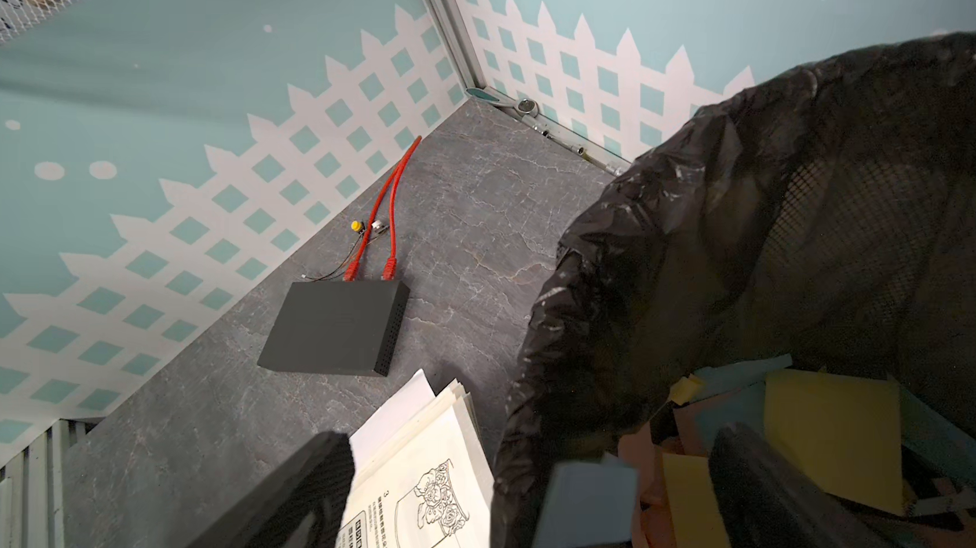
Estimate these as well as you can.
### How do I reposition the tool tip sideways and up or down so it's aimed at the bin at 633,263?
Pointing the fingers straight at the bin at 633,263 calls for a shift of 3.2 centimeters right and 2.6 centimeters up.

### Along the approach direction, how far is the bin at 633,263 past the fingertips?
The approach depth from the fingertips to the bin at 633,263 is about 4.6 centimeters.

